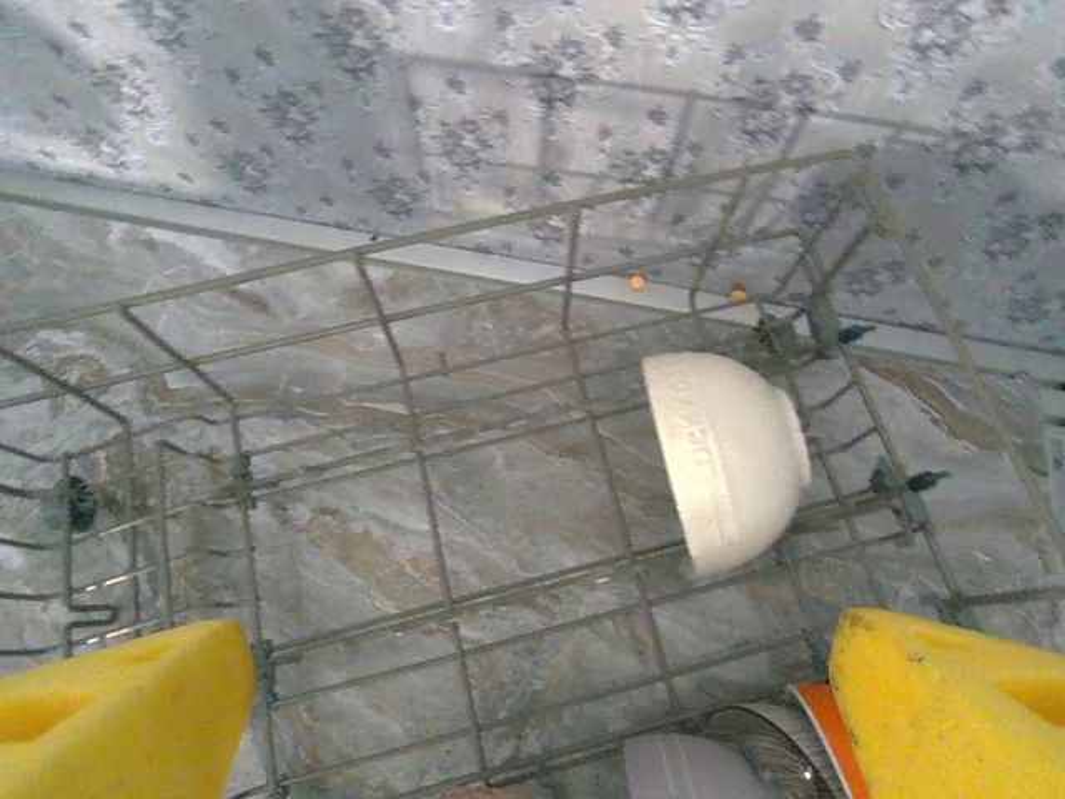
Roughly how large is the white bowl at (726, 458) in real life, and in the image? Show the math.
Physical size: about 9.7 cm
Edge pixels: (709, 353), (761, 553)
Size in the image = sqrt((761 - 709)^2 + (553 - 353)^2) = 207 px
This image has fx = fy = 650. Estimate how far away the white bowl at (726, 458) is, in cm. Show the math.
Distance = focal length * physical size / size in the image = 650 * 9.7 / 207 = 30.5 cm
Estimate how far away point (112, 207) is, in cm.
52.1
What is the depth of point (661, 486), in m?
0.43
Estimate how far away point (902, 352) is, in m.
0.48
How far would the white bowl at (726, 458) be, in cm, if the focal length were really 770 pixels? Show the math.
Distance = focal length * physical size / size in the image = 770 * 9.7 / 207 = 36.1 cm
